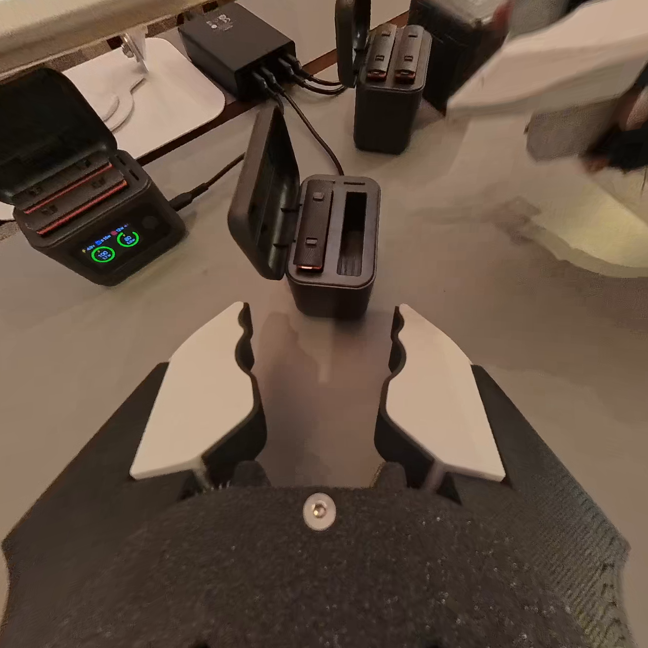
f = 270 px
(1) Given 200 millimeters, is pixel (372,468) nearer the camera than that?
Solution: Yes.
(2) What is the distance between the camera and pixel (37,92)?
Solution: 14.5 centimeters or so.
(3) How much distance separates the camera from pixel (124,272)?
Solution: The depth is 19.4 centimeters.
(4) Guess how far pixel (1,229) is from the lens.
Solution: Depth: 22.1 centimeters.
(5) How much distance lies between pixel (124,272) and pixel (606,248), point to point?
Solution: Straight line: 34.5 centimeters.
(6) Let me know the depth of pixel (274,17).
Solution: I'd estimate 31.3 centimeters.
